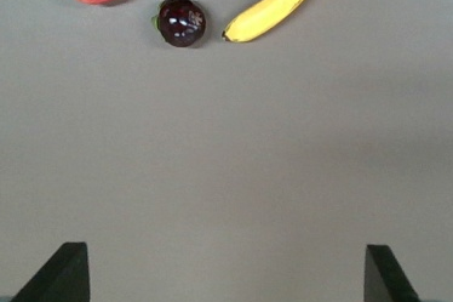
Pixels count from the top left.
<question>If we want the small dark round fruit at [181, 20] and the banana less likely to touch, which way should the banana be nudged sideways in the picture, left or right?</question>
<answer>right</answer>
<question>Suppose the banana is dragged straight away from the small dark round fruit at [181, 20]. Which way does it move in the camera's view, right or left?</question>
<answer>right</answer>
